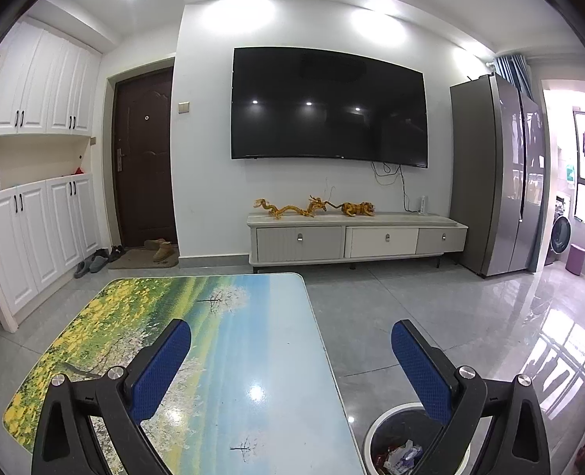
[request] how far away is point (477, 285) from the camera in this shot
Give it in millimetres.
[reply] 1443 millimetres.
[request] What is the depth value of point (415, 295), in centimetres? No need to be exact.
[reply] 140 centimetres.
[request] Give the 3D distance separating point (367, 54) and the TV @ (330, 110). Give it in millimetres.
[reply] 705 millimetres.
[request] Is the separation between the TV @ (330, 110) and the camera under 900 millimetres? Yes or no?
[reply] No.
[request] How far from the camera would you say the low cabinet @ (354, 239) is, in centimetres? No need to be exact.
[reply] 161 centimetres.
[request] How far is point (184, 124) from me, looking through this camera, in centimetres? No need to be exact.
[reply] 152 centimetres.
